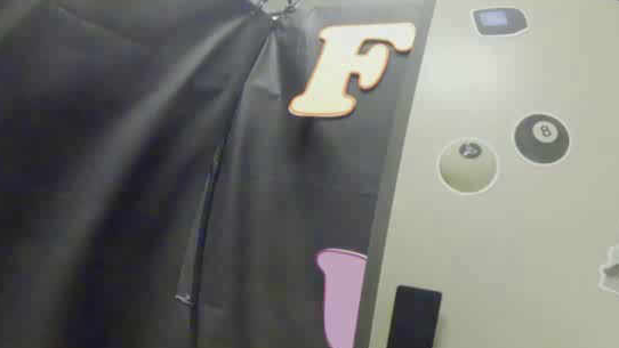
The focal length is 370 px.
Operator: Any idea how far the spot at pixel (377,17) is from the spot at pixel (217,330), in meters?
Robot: 0.976 meters
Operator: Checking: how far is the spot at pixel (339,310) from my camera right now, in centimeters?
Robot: 73.9 centimeters
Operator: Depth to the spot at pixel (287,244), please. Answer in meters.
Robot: 0.835 meters
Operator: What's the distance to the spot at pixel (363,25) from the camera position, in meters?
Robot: 0.894 meters
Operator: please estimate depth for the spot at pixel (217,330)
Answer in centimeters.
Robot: 84.3 centimeters
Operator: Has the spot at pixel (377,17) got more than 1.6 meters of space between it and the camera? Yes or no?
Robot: No
